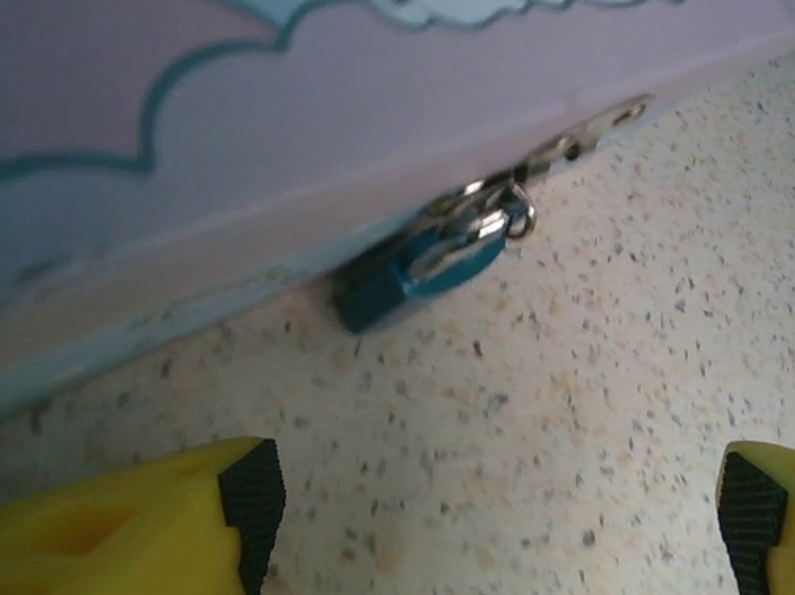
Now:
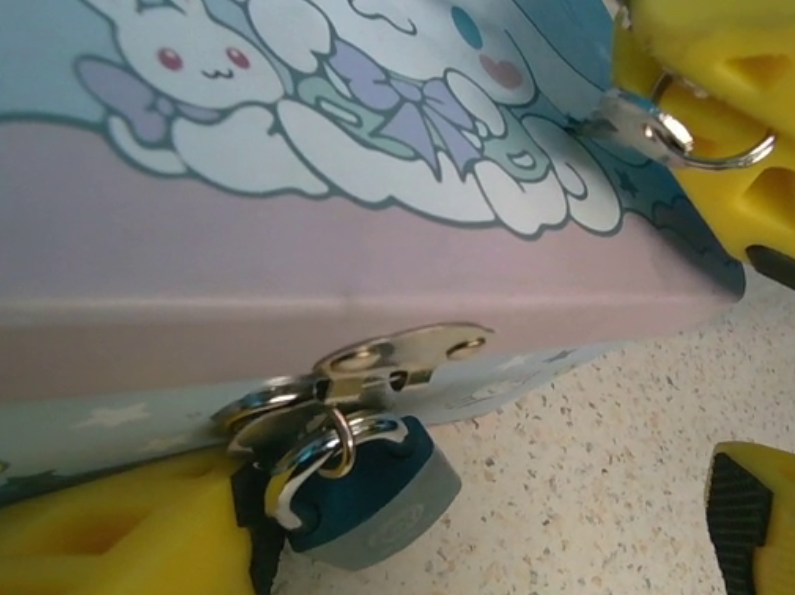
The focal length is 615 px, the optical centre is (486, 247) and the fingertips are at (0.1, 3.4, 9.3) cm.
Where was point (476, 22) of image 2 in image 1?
out of view
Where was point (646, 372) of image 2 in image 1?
[736, 94]
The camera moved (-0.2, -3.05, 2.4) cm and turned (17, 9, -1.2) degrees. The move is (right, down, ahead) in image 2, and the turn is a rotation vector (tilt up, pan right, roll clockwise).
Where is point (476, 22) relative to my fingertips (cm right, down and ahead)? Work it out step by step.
Match in image 1: out of view, so can't triangulate
Estimated depth: about 9.3 cm
Right of the camera = (x - centre x) * depth / focal length = (476 - 486) * 9.3 / 615 = -0.2 cm
Down from the camera = (y - centre y) * depth / focal length = (22 - 247) * 9.3 / 615 = -3.4 cm
Offset = (right, down, depth) - fingertips = (-0.2, -3.4, 9.3) - (0.1, 3.4, 9.3) = (-0.3, -6.8, 0.0) cm
Between the fingers? no
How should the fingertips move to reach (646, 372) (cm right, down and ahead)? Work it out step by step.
Match in image 1: (736, 94)
Lens distortion: small
With the camera's turn undone = (736, 94) rotated by (-17, -9, 1.2) degrees = (625, 287)
Shift in y = 287 - 372 = -85 px
Pixels from centre = 287 - 247 = 40 px
Depth = (focal length * move down - pixels from centre * move ahead) / shift = (615 * (-3.05) - 40 * 2.4) / (-85) = (-1875.75 - 96) / (-85) = -1971.75 / (-85) = 23.2 cm
Right of the camera = (x - centre x) * depth / focal length = (646 - 486) * 23.2 / 615 = 6.0 cm
Down from the camera = (y - centre y) * depth / focal length = (372 - 247) * 23.2 / 615 = 4.7 cm
Offset = (right, down, depth) - fingertips = (6.0, 4.7, 23.2) - (0.1, 3.4, 9.3) = (5.9, 1.3, 13.9) cm
Between the fingers? no
